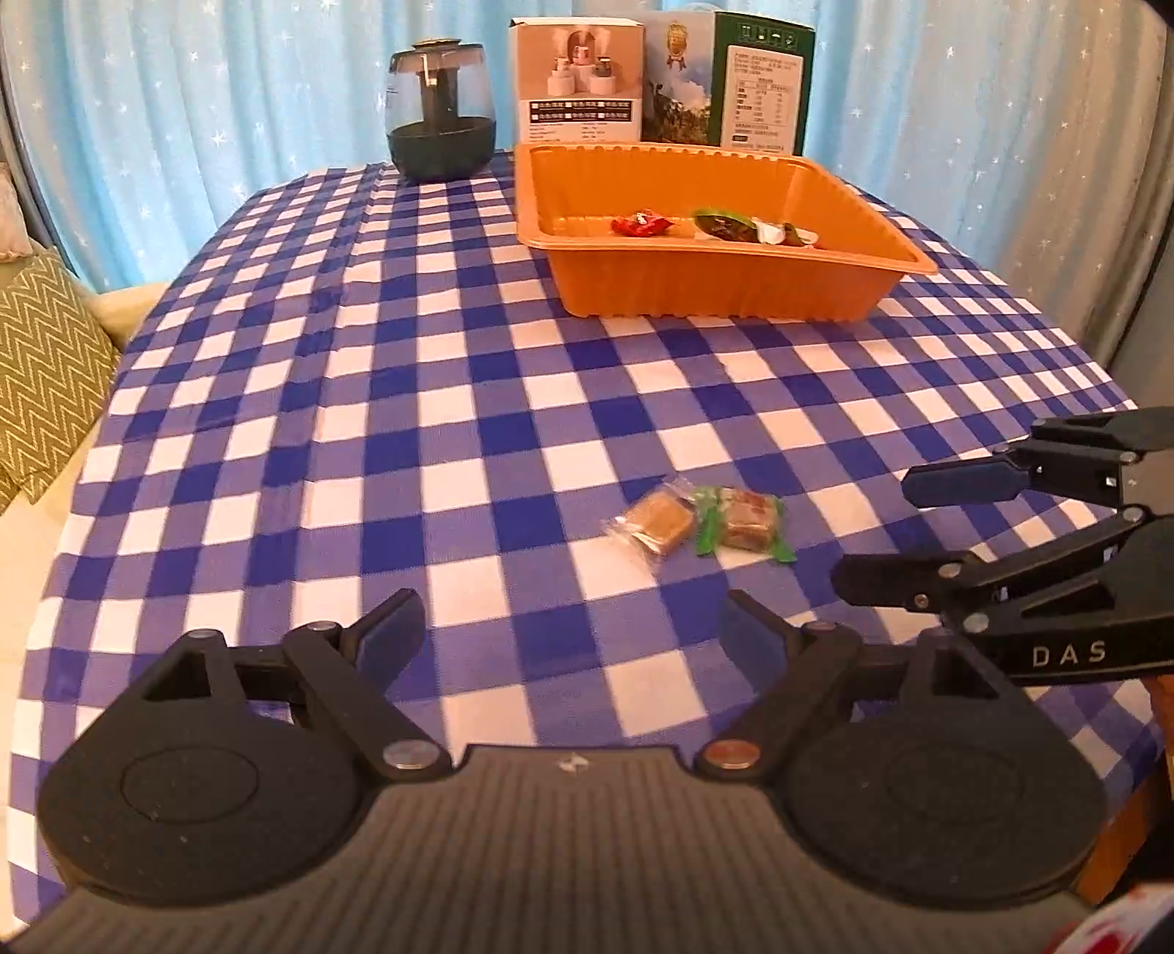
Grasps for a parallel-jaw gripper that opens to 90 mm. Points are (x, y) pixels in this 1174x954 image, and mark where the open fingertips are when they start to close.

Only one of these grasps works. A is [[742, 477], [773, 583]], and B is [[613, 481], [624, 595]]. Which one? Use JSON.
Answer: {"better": "A", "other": "slips"}

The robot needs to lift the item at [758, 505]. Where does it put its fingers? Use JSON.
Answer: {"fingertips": [[740, 482], [762, 572]]}

